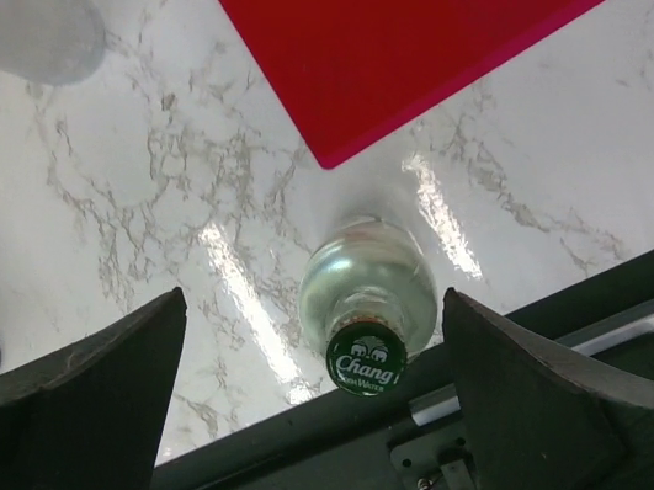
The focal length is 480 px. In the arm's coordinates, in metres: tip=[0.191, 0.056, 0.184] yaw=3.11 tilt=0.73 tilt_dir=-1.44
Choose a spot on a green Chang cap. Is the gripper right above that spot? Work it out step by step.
Green Chang cap: at (365, 353)
Where the gripper would land: (331, 266)
Error right in the picture ≈ 0.017 m
Error up in the picture ≈ -0.018 m
Picture right, in the arm's axes = (cos(yaw), sin(yaw)) = (cos(3.11), sin(3.11)) = (-1.000, 0.032)
Picture up, in the arm's axes = (-sin(yaw), cos(yaw)) = (-0.032, -1.000)
Move = error right × picture right + error up × picture up = 0.017 × (-1.000, 0.032) + (-0.018) × (-0.032, -1.000) = (-0.016, 0.019) m
Goal = tip + move = (0.191, 0.056) + (-0.016, 0.019) = (0.175, 0.075) m
Distance to move = √((-0.016)² + 0.019²) = 0.025 m
Lined up (within 0.02 m)? 0.025 ≥ 0.02, so no
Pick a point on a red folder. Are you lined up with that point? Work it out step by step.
Red folder: at (362, 30)
Where the gripper would land: (331, 266)
Error right in the picture ≈ 0.007 m
Error up in the picture ≈ 0.125 m
Picture right, in the arm's axes = (cos(yaw), sin(yaw)) = (cos(3.11), sin(3.11)) = (-1.000, 0.032)
Picture up, in the arm's axes = (-sin(yaw), cos(yaw)) = (-0.032, -1.000)
Move = error right × picture right + error up × picture up = 0.007 × (-1.000, 0.032) + 0.125 × (-0.032, -1.000) = (-0.011, -0.125) m
Goal = tip + move = (0.191, 0.056) + (-0.011, -0.125) = (0.180, -0.069) m
Distance to move = √((-0.011)² + (-0.125)²) = 0.125 m
Lined up (within 0.02 m)? 0.125 ≥ 0.02, so no
